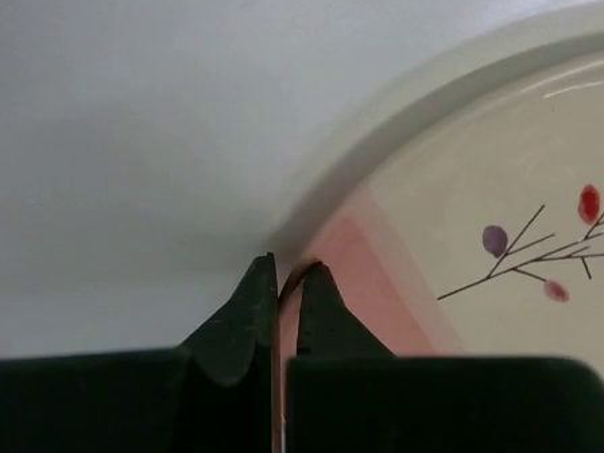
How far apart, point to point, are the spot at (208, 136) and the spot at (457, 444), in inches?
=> 4.1
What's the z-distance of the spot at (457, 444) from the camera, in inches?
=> 1.2
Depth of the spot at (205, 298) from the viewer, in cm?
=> 15.6
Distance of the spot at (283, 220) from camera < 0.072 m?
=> no
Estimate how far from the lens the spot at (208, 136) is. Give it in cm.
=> 12.4
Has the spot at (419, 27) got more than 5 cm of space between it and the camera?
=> yes
